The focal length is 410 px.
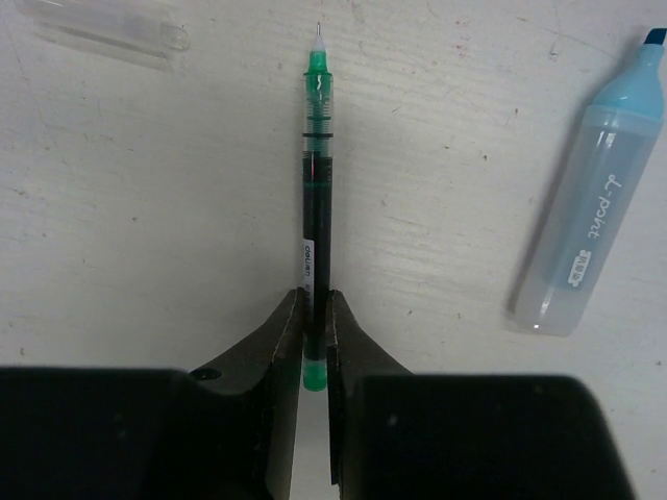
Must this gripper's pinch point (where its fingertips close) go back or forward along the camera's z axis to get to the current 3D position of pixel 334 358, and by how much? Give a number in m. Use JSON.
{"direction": "back", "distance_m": 0.062}

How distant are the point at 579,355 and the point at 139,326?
0.572ft

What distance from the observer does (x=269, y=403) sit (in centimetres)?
7.3

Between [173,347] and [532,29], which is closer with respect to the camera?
[532,29]

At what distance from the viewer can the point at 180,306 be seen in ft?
0.498

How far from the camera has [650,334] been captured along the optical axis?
163 millimetres

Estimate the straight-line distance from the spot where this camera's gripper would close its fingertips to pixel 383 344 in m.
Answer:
0.033

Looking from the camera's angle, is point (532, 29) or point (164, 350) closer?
point (532, 29)

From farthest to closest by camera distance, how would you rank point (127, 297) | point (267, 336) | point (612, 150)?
point (127, 297), point (612, 150), point (267, 336)

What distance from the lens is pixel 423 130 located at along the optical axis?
0.136m

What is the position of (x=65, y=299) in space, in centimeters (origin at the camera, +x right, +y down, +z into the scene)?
(-9.9, 1.6, 14.9)

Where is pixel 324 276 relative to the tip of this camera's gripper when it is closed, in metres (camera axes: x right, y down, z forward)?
(0.003, -0.010, -0.011)

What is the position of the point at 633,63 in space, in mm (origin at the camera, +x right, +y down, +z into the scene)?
(94, -61, 127)

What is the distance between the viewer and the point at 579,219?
13.5 centimetres

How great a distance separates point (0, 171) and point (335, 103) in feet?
0.375

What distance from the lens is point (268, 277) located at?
0.150 metres

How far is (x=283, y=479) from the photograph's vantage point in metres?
0.098

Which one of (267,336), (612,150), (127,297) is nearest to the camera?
(267,336)

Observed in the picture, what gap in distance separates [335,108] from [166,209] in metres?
0.067

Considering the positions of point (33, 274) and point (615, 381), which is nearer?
point (33, 274)

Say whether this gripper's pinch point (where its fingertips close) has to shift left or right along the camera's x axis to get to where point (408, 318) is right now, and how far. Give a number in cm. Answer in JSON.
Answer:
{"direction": "right", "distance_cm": 3.5}

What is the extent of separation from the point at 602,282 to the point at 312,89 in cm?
13.0

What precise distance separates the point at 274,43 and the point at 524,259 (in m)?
0.115

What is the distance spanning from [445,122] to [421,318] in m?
0.072

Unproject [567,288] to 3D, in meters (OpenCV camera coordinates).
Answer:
(0.082, 0.011, 0.142)

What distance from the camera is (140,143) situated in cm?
13.4

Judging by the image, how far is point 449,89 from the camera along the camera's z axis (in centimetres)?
13.3
